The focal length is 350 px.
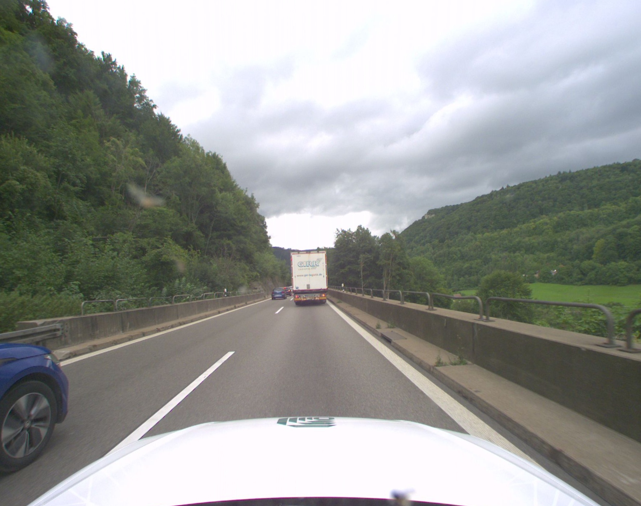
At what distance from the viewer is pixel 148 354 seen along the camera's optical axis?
7.85m

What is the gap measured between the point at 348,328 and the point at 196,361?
6.02m

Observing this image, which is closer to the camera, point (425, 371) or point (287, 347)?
point (425, 371)

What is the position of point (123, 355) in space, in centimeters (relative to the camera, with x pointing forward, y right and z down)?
(761, -453, 231)

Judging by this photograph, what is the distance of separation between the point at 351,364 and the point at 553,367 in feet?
11.1

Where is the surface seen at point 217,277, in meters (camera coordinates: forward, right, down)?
(38.99, -11.83, 2.80)

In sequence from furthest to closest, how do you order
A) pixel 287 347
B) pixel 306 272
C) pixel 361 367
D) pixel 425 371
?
pixel 306 272, pixel 287 347, pixel 361 367, pixel 425 371

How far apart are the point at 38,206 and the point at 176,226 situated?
22543 millimetres

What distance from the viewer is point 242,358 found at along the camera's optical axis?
721 cm

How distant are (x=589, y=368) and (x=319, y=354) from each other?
4.91m

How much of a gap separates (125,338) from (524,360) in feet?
32.9

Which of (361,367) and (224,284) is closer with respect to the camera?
(361,367)

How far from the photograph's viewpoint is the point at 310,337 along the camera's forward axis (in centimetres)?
1012

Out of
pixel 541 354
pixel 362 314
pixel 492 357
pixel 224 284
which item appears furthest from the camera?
pixel 224 284

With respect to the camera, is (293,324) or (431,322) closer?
(431,322)

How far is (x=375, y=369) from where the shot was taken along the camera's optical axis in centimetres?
608

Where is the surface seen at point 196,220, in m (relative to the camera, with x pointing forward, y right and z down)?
(51.10, -18.29, -4.68)

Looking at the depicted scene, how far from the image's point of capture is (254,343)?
9.22 m

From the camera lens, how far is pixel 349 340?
30.9 ft

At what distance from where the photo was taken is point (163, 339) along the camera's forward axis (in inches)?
401

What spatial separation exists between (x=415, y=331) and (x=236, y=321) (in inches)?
352

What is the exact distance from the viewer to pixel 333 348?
26.9 ft

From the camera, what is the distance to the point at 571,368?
12.2 feet
